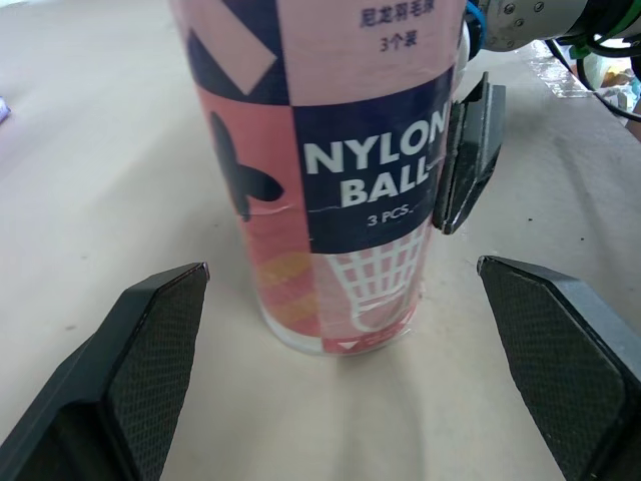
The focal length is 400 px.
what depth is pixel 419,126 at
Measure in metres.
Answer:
Pixel 419,126 sits about 0.08 m away.
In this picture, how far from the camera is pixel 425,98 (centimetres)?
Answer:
The camera is 8 cm from pixel 425,98.
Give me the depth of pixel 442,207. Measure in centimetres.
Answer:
Roughly 13 cm from the viewpoint.
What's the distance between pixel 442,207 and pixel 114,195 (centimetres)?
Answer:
Estimated: 18 cm.
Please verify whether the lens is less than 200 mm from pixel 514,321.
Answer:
Yes
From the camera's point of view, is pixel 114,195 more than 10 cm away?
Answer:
Yes
